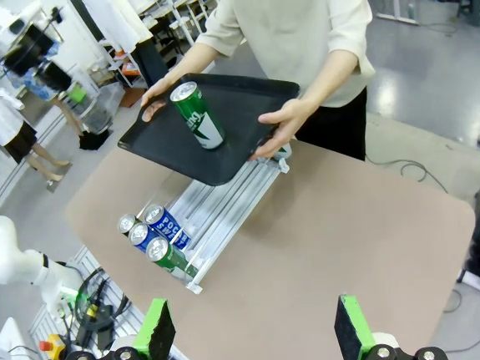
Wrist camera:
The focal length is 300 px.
1. Quick check: the green can at x=187, y=96 wider than 37 millimeters?
yes
2. What's the camera's distance to the Pepsi can at x=159, y=219, in millimetres?
~609 millimeters
3. I need to know which of the green can at x=187, y=96 and the dark tray is farther from the camera.
the dark tray
4. How far is the dark tray at x=237, y=99 from the Pepsi can at x=159, y=219, in millimetres?
~325 millimeters
